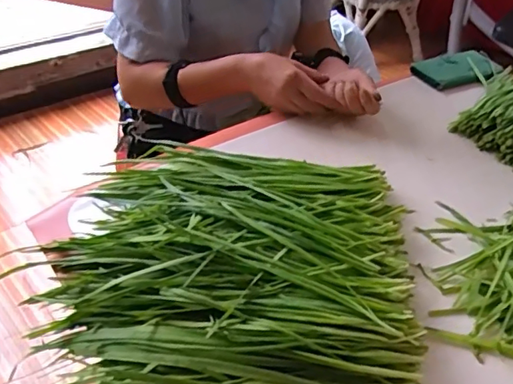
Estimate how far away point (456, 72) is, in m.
0.901
